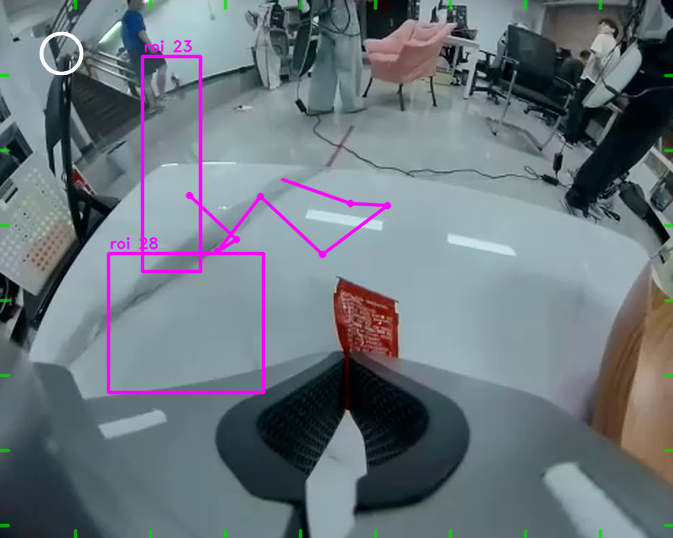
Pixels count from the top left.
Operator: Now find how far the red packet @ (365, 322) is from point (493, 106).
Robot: 126.7 inches
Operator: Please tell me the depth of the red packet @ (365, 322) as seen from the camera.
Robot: 4.8 inches
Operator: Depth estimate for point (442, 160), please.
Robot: 39.5 inches
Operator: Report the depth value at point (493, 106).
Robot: 66.9 inches
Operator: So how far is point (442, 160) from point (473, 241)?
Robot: 44.3 inches
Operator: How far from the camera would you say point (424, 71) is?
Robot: 49.6 inches
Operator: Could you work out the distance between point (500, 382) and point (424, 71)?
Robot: 88.6 inches
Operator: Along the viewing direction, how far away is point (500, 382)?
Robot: 4.6 inches
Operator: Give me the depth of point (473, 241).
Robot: 7.0 inches
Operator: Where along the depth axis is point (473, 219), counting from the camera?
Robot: 7.5 inches
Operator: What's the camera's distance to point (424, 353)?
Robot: 5.3 inches
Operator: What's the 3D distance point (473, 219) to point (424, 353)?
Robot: 6.0 inches
